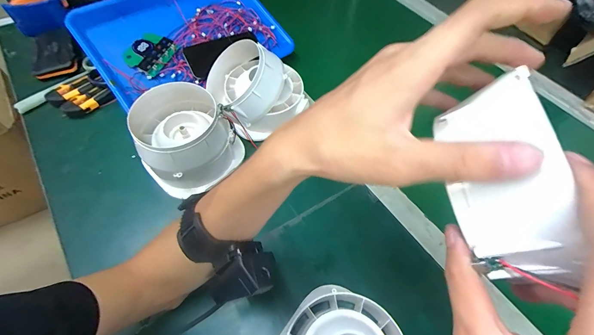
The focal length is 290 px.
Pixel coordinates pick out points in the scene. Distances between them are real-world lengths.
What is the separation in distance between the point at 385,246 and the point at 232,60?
371mm

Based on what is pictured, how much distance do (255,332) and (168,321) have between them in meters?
0.101

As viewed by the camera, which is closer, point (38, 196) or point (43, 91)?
point (43, 91)

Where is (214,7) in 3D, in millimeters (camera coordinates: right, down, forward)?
(-165, -318, 583)

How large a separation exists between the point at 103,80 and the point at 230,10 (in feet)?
0.869

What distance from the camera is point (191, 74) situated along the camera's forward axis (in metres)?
0.525

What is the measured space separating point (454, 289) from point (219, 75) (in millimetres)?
450

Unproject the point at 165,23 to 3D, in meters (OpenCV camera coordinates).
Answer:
(-0.266, -0.292, 0.592)

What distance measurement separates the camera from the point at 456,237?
0.538 feet

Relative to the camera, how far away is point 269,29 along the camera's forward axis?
22.59 inches

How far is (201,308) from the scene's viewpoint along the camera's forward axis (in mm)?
345

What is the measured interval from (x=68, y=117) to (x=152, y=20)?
24.3 cm

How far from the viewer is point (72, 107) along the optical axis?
0.483m

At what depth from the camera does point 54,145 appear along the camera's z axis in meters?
0.454

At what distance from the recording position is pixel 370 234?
15.78 inches

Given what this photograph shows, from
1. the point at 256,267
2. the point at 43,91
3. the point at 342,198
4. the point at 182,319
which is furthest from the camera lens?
the point at 43,91

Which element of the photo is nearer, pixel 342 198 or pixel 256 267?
pixel 256 267

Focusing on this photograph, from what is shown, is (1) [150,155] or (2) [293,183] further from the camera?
(1) [150,155]

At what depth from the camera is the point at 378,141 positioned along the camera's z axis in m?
0.156

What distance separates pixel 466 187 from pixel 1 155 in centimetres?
120.3

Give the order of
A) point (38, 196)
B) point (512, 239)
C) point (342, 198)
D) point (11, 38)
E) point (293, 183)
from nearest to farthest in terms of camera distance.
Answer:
point (512, 239)
point (293, 183)
point (342, 198)
point (11, 38)
point (38, 196)

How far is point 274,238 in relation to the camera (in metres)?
0.395

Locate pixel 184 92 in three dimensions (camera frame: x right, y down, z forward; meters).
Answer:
(-0.161, -0.107, 0.419)
